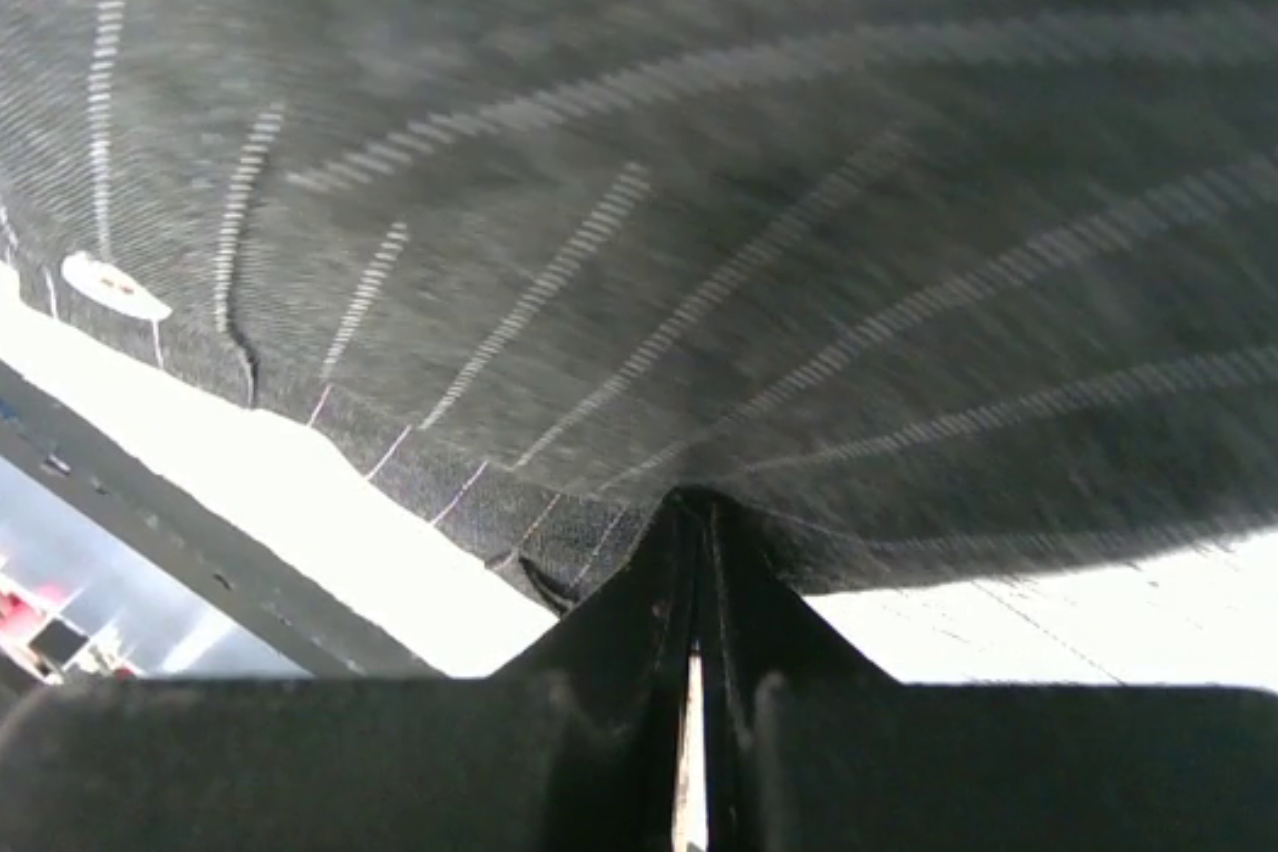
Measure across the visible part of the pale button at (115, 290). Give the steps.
Real size ≈ 2.1 cm
Edge pixels: (63, 261), (163, 317)
Apparent size = √((163 - 63)² + (317 - 261)²) = 115 px
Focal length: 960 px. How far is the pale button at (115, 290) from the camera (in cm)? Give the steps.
Distance = focal length · real size / apparent size = 960 · 2.1 / 115 = 17.5 cm
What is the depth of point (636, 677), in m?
0.078
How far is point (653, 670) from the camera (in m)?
0.080
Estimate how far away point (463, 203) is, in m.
0.116
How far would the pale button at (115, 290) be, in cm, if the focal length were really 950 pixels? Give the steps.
Distance = focal length · real size / apparent size = 950 · 2.1 / 115 = 17.3 cm
